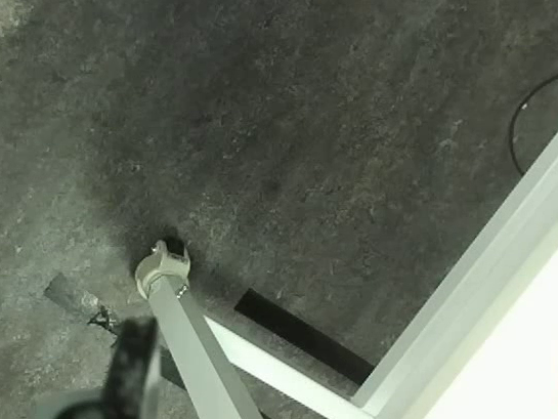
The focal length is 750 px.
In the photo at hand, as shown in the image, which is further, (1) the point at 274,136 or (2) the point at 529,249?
(1) the point at 274,136

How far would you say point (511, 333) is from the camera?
577 millimetres

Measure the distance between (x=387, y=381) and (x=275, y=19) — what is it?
667mm

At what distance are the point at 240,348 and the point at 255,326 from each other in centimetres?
25.4

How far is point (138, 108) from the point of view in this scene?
4.082 feet

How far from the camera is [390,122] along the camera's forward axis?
1.385m

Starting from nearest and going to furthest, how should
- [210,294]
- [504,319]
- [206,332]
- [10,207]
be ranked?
[504,319] → [206,332] → [10,207] → [210,294]

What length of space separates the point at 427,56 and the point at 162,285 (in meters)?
0.620

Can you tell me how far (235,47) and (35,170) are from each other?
0.391 meters

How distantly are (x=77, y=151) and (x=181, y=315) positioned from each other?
36.0 centimetres

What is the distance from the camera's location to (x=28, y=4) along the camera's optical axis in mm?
1151

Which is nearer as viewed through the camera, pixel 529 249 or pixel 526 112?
pixel 529 249

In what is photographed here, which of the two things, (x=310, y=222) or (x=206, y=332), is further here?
(x=310, y=222)

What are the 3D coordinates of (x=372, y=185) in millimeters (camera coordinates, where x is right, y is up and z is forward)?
(169, 42, 1405)

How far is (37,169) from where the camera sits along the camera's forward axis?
121.5cm

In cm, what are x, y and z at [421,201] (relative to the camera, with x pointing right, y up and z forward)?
(26.4, 1.4, 144.2)

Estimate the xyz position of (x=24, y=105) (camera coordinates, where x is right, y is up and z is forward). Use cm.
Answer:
(-40.9, 16.8, 118.4)

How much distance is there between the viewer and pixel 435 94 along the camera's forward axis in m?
1.398

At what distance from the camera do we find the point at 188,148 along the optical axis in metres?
1.288

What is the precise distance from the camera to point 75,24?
118.0 centimetres

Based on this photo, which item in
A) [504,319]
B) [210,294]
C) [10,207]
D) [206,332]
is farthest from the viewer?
[210,294]

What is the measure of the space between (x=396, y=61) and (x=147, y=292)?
0.593 meters

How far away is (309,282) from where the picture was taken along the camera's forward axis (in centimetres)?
141.8
